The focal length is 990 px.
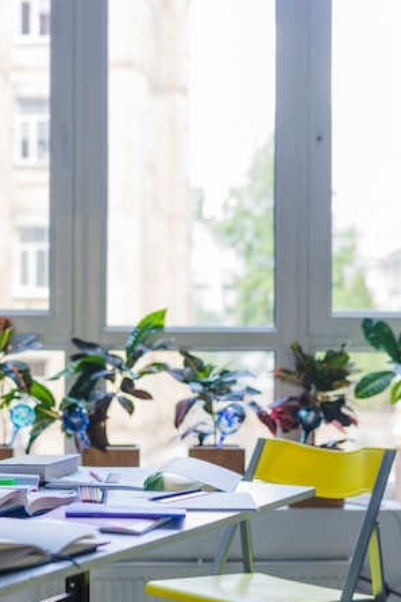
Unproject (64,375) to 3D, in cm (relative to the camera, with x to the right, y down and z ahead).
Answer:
(-48, 26, 347)

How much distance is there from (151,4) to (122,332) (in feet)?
4.15

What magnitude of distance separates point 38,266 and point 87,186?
0.36m

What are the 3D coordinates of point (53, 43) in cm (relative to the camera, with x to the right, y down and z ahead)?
(-56, -97, 378)

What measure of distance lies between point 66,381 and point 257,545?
93 centimetres

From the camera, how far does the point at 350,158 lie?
12.6ft

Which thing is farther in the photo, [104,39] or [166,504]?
[104,39]

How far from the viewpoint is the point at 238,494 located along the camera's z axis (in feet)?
7.16

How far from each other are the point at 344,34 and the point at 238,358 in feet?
4.30

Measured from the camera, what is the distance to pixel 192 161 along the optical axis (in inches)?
151

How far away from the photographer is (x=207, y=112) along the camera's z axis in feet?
12.6

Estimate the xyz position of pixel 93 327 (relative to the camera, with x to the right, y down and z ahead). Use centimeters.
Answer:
(-40, 10, 377)

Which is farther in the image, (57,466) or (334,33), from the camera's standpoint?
(334,33)

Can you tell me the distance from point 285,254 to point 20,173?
3.46 ft

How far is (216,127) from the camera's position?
385 centimetres

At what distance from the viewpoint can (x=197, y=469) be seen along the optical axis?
2.39 metres

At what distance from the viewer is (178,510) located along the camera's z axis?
6.42ft

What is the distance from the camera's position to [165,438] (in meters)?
3.76

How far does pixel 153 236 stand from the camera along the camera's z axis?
3817 mm

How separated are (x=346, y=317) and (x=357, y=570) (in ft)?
4.65
